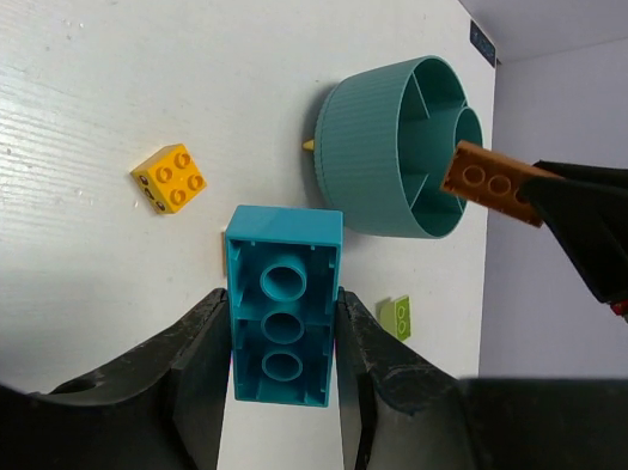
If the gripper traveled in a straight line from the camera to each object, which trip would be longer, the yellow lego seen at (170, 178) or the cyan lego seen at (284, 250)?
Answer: the yellow lego
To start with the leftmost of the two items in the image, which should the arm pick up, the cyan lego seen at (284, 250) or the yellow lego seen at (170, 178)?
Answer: the yellow lego
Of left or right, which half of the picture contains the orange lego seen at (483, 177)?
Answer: right
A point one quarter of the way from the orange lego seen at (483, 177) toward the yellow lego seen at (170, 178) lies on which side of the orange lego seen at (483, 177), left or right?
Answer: left
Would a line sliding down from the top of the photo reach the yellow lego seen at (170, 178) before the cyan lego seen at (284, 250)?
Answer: yes
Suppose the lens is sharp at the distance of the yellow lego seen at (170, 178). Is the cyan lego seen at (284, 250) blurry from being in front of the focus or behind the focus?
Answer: in front of the focus
